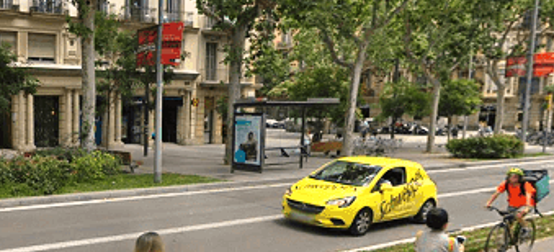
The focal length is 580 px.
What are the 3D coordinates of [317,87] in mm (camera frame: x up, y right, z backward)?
(2521, 2476, -41180)

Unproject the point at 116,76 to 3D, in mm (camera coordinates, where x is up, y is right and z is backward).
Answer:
(2583, -8206, -28771)

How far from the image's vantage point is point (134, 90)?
34045mm

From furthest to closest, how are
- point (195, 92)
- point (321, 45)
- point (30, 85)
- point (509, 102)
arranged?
point (509, 102) > point (321, 45) > point (195, 92) > point (30, 85)

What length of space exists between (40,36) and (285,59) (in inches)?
1053

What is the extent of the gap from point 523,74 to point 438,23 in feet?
23.6

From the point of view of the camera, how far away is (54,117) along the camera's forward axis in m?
32.2

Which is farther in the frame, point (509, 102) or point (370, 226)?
point (509, 102)

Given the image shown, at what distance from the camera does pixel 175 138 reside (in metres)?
39.6

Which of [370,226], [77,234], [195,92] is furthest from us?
[195,92]

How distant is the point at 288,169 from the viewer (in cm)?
2460

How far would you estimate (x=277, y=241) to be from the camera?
442 inches

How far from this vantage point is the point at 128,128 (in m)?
38.8

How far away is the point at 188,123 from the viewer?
128 feet

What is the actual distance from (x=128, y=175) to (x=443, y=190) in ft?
34.1

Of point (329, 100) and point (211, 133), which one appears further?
point (211, 133)

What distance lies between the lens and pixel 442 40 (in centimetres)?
3161

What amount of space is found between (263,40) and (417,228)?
13894 mm

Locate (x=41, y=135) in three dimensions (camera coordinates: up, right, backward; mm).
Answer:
(-438, -13733, -31817)

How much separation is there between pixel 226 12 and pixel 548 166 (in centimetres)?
1739

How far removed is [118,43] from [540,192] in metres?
22.7

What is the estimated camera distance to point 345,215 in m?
11.9
